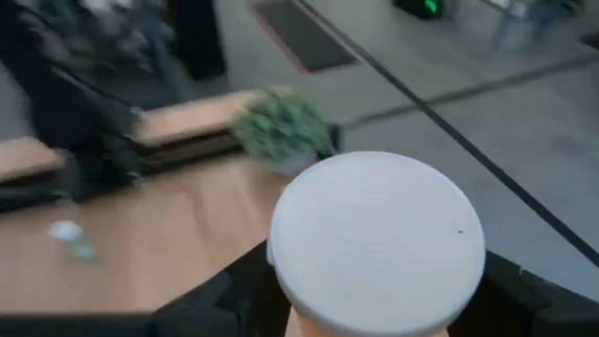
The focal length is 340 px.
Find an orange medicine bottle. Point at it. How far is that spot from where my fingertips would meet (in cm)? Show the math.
Where the fingertips would meet: at (366, 246), depth: about 10.9 cm
Orange medicine bottle: at (373, 251), depth: about 7.6 cm
Forward = object depth - fingertip depth = 7.6 - 10.9 = -3.3 cm
Right of the fingertips: about -0.2 cm
Down from the fingertips: about -0.4 cm
Total distance = sqrt(forward^2 + right^2 + down^2) = sqrt((-3.3)^2 + (-0.2)^2 + (-0.4)^2) = 3.3 cm
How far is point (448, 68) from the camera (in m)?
2.638
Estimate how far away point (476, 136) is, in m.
2.063
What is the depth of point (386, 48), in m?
2.834
